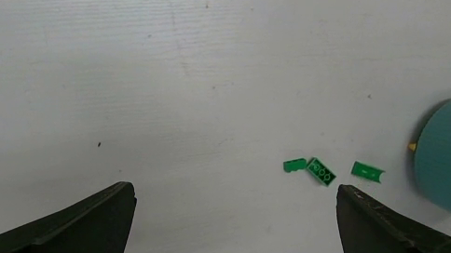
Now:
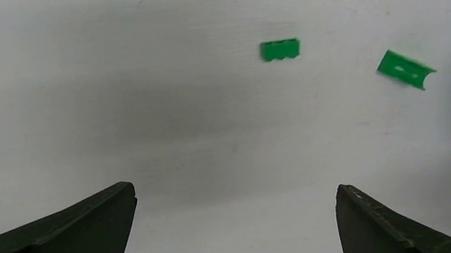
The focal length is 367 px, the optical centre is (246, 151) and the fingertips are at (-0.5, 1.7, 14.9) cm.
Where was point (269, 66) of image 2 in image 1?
[290, 175]
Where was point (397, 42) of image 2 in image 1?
[360, 156]
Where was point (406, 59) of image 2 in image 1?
[367, 166]
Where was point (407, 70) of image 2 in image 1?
[369, 172]
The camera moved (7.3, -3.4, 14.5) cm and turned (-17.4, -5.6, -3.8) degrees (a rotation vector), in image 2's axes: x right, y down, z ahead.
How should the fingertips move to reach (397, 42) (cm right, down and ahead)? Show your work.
In image 1: (360, 156)
Lens distortion: small, but the parallax is too slight for a reliable depth
Estimated depth ≈ 25.5 cm
Right of the camera ≈ 10.6 cm
Down from the camera ≈ -7.7 cm
Offset = (right, down, depth) − fingertips = (10.6, -7.7, 25.5) − (-0.5, 1.7, 14.9) = (11.1, -9.4, 10.6) cm
Would the fingertips close on that exact spot? no
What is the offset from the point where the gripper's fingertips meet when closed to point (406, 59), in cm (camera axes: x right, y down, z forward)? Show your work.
In image 1: (367, 166)
Lens distortion: small, but the parallax is too slight for a reliable depth
Estimated depth ≈ 25.4 cm
Right of the camera = (x − centre x) × depth / focal length = (406 − 246) × 25.4 / 367 = 11.1 cm
Down from the camera = (y − centre y) × depth / focal length = (59 − 151) × 25.4 / 367 = -6.4 cm
Offset = (right, down, depth) − fingertips = (11.1, -6.4, 25.4) − (-0.5, 1.7, 14.9) = (11.6, -8.1, 10.5) cm
Would the fingertips close on that exact spot? no
